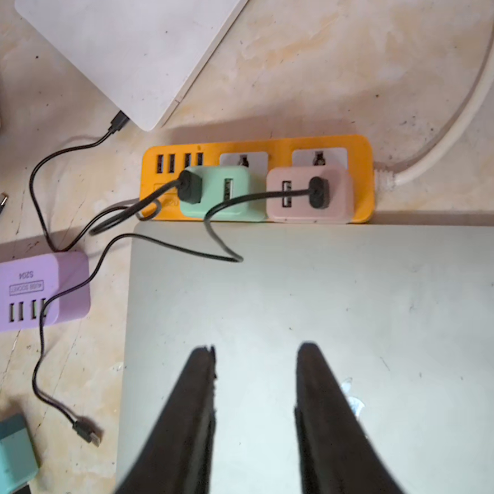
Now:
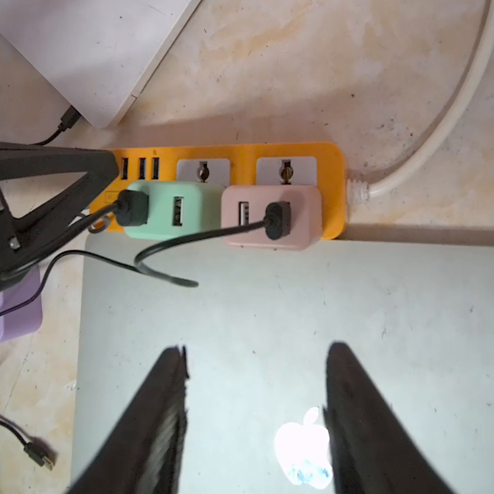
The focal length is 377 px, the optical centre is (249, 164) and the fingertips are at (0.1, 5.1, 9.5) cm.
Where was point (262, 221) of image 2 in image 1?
[307, 189]
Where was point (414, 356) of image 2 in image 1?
[440, 328]
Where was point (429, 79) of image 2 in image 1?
[447, 79]
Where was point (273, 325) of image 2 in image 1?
[308, 303]
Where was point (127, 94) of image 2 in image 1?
[172, 99]
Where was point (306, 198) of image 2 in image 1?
[342, 176]
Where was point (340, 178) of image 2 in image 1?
[368, 167]
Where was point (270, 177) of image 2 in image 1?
[305, 166]
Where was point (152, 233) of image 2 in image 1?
[203, 211]
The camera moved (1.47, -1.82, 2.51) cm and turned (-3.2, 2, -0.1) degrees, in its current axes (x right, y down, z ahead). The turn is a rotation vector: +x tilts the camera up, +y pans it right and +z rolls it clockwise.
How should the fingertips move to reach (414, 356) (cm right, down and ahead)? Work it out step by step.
Match in image 1: (440, 328)
Lens distortion: small
Corrected for the turn = (440, 328) rotated by (3.2, -2, 0.1) degrees = (420, 301)
Shift in y = 301 - 356 = -55 px
Pixels from centre = 301 - 164 = 137 px
Depth = (focal length × move down - pixels from centre × move ahead) / shift = (377 × (-1.82) - 137 × 2.51) / (-55) = (-686.14 - 343.87) / (-55) = -1030.01 / (-55) = 18.7 cm
Right of the camera ≈ 8.2 cm
Down from the camera ≈ 8.9 cm
Offset = (right, down, depth) - fingertips = (8.2, 8.9, 18.7) - (0.1, 5.1, 9.5) = (8.1, 3.8, 9.2) cm
Between the fingers? no
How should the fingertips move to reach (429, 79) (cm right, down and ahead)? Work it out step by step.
Match in image 1: (447, 79)
Lens distortion: small
Corrected for the turn = (447, 79) rotated by (3.2, -2, 0.1) degrees = (433, 59)
Shift in y = 59 - 79 = -20 px
Pixels from centre = 59 - 164 = -105 px
Depth = (focal length × move down - pixels from centre × move ahead) / shift = (377 × (-1.82) - (-105) × 2.51) / (-20) = (-686.14 - (-263.55)) / (-20) = -422.59 / (-20) = 21.1 cm
Right of the camera ≈ 10.1 cm
Down from the camera ≈ -4.4 cm
Offset = (right, down, depth) - fingertips = (10.1, -4.4, 21.1) - (0.1, 5.1, 9.5) = (10.0, -9.5, 11.6) cm
Between the fingers? no
